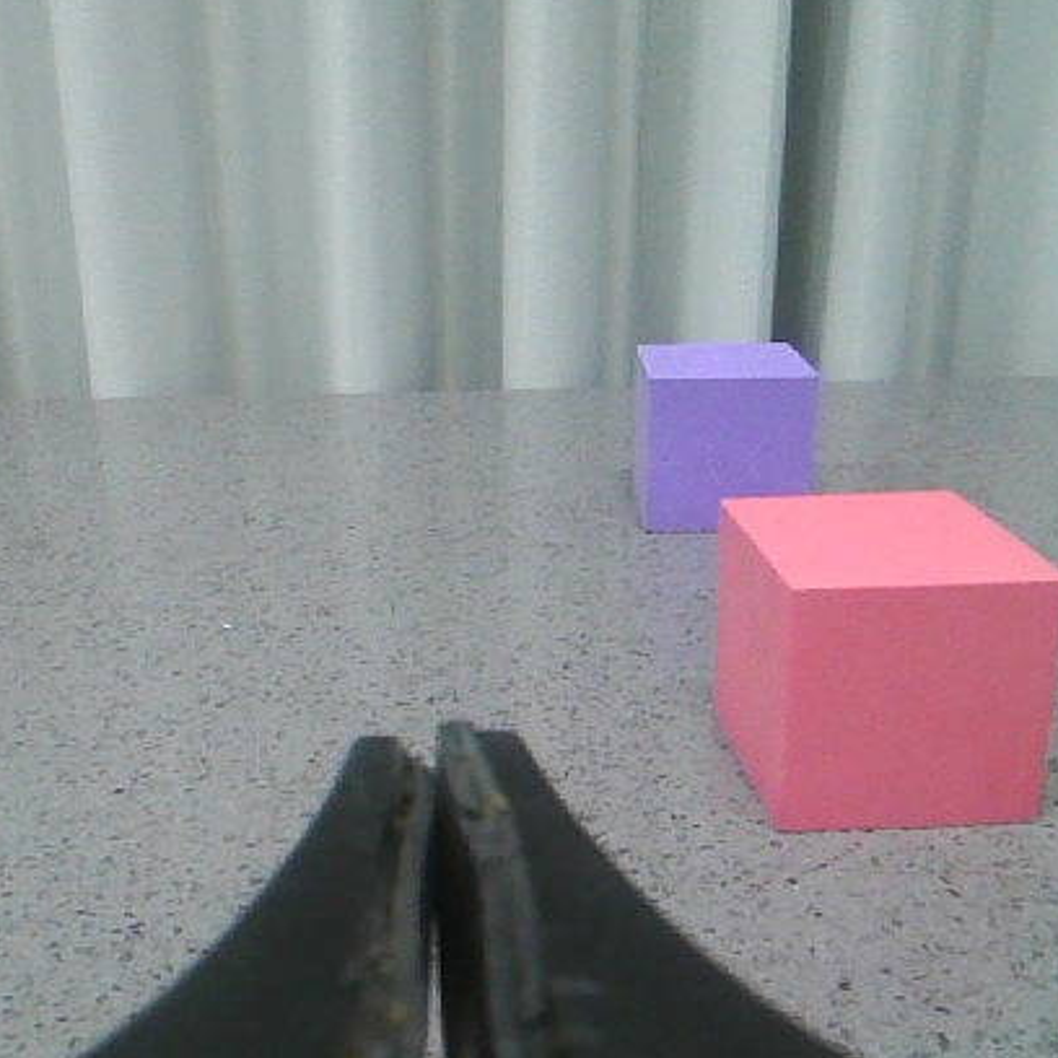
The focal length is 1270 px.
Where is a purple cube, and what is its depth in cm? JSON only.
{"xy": [722, 434], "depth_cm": 46.5}
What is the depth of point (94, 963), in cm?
25.5
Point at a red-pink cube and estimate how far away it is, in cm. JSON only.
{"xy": [890, 652], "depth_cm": 27.6}
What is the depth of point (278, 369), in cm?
72.9
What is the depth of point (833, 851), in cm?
28.3
